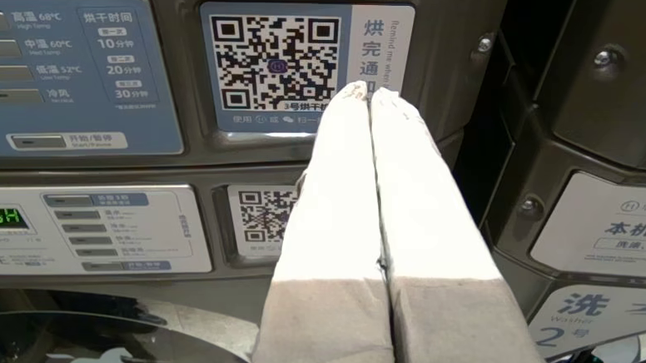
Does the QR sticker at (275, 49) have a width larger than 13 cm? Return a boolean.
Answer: false
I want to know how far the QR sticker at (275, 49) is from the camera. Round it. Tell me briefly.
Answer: The depth is 26 cm.
